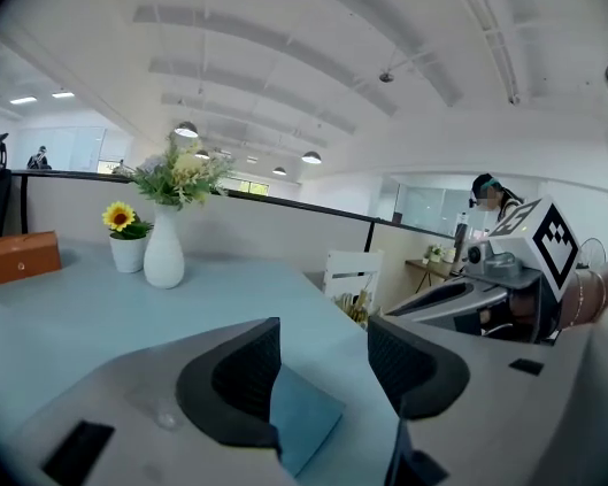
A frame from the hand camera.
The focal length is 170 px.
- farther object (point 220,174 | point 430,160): point 430,160
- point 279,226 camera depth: 75.6 centimetres
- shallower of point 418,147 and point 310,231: point 310,231
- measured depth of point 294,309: 41.8 centimetres
